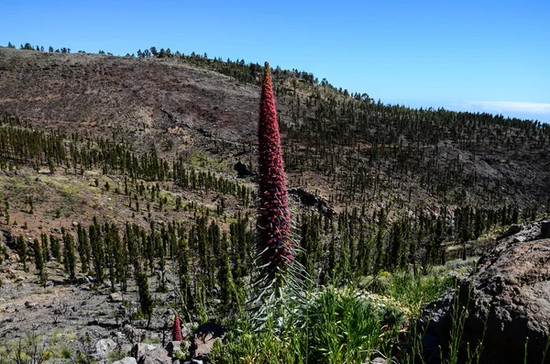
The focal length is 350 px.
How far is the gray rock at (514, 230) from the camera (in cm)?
538.7
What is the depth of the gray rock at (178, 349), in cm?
539.1
